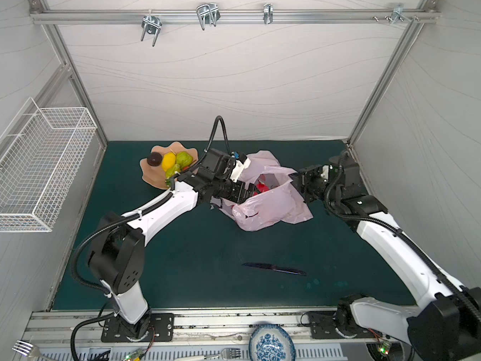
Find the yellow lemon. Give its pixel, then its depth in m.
(168, 159), 1.106 m
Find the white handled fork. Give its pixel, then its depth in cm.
(226, 353), 71.4 cm
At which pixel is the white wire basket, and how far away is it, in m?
(51, 144), 0.786 m
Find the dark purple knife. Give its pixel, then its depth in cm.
(260, 265), 87.2 cm
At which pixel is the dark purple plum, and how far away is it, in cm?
(153, 159), 107.8 cm
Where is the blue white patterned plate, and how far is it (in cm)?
(272, 349), 71.3 cm
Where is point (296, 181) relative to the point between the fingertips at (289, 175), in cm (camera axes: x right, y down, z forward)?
-0.1, 1.6, -7.4
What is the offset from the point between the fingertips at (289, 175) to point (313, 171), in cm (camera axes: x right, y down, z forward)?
4.1, -1.2, -9.6
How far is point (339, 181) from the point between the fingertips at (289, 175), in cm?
21.4
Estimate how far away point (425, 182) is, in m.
0.824
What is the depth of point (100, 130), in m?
1.192
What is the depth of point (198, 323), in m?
0.766
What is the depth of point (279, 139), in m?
1.267
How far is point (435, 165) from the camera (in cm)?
80.5
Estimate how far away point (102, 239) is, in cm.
47.6
